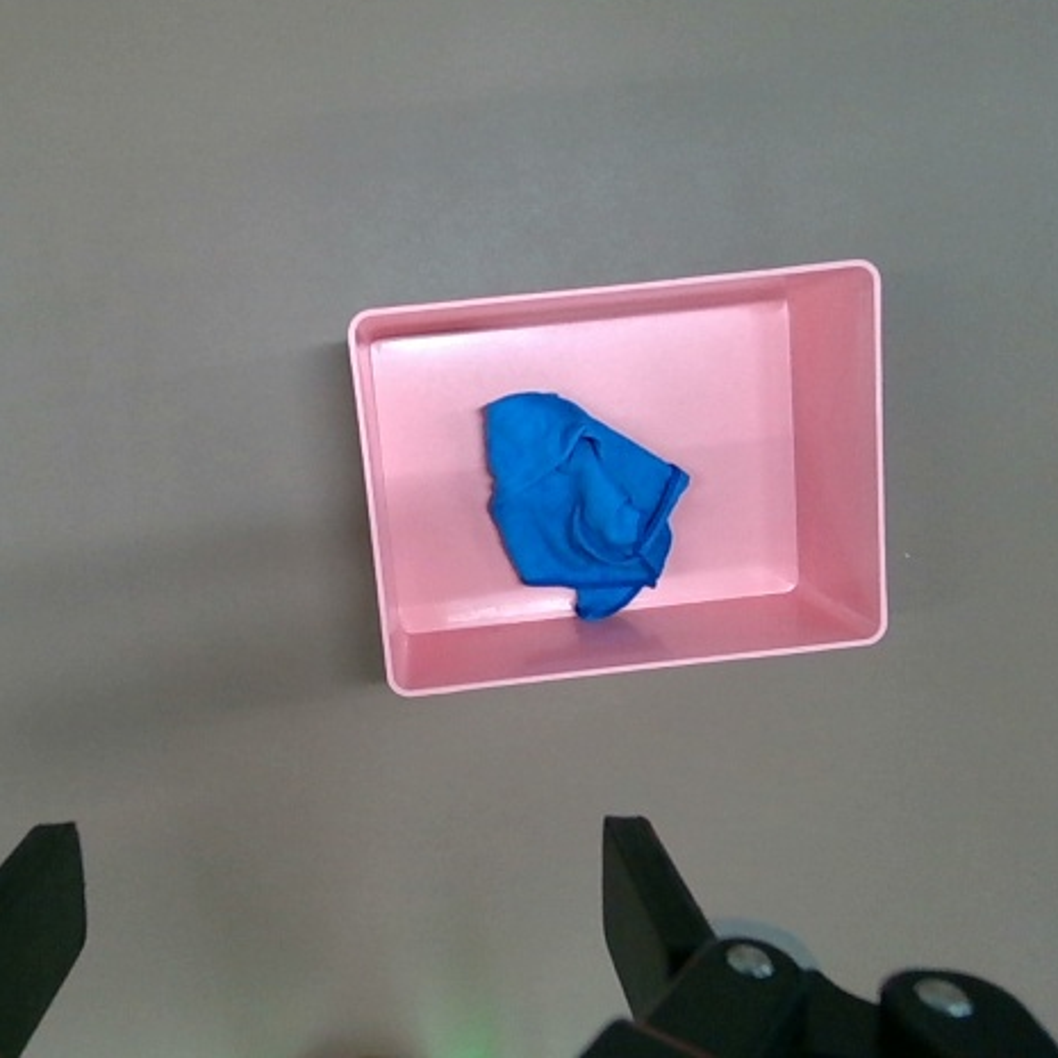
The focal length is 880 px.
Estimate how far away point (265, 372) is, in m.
0.61
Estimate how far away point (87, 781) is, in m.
0.66
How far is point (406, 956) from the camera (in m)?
0.69
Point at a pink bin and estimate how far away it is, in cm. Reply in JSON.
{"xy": [742, 376], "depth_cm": 62.3}
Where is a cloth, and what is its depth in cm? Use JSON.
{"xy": [581, 506], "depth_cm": 62.0}
